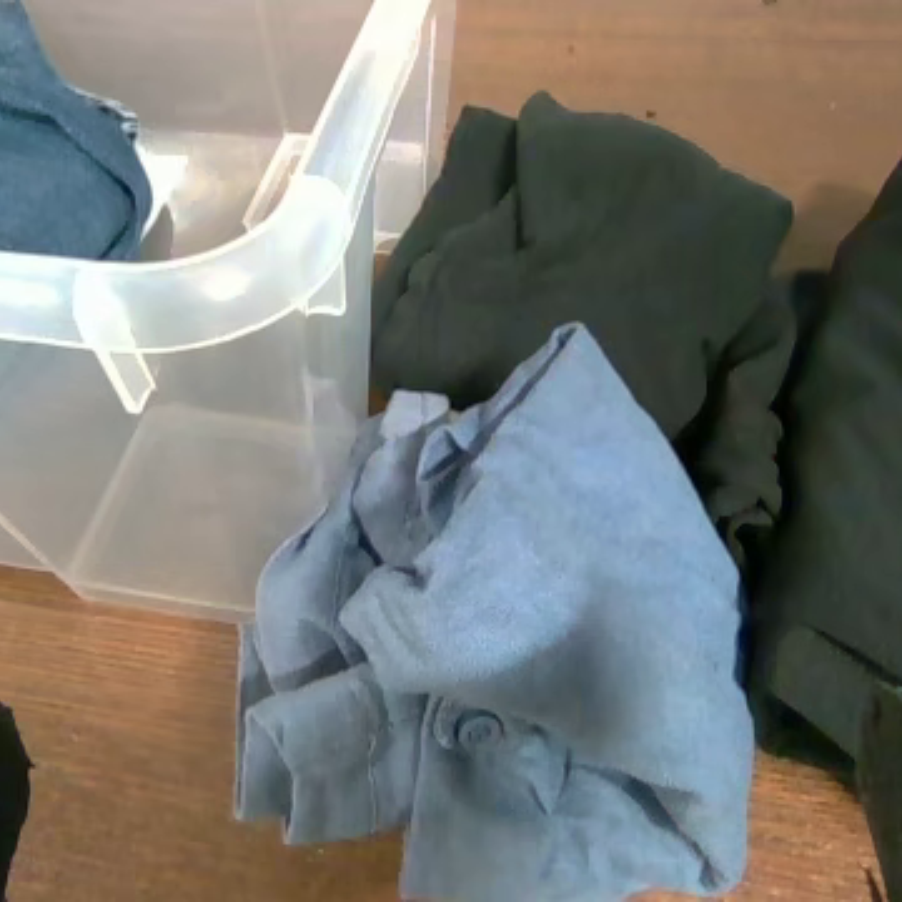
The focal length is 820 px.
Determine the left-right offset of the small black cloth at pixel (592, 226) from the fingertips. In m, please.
Right by 0.058 m

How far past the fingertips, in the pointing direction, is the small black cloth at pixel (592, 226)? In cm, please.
Roughly 19.8 cm

